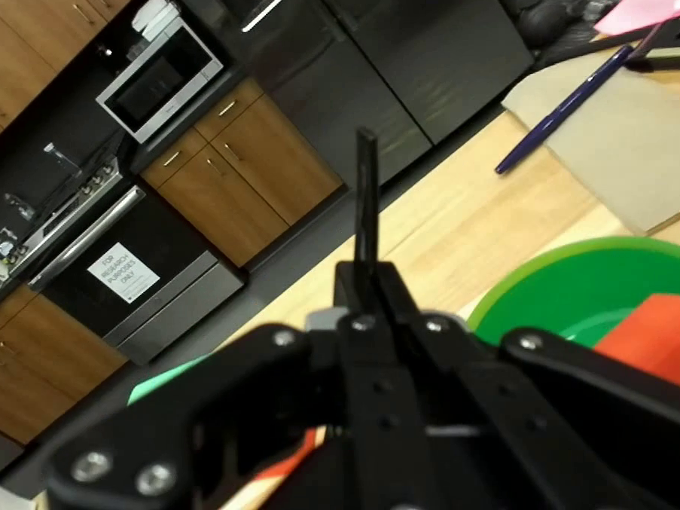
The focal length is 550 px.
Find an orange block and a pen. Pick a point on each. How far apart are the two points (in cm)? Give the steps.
Orange block: at (679, 339), depth ≈ 21.3 cm
Pen: at (549, 124), depth ≈ 44.7 cm
Difference in the image plane ≈ 14.8 cm
Depth difference = 44.7 - 21.3 = 23.4 cm
Straight-line distance = √(difference in the image plane² + depth difference²) = √(14.8² + 23.4²) = 27.7 cm
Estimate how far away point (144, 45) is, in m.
2.646
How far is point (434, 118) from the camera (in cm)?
239.1
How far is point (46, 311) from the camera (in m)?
2.916
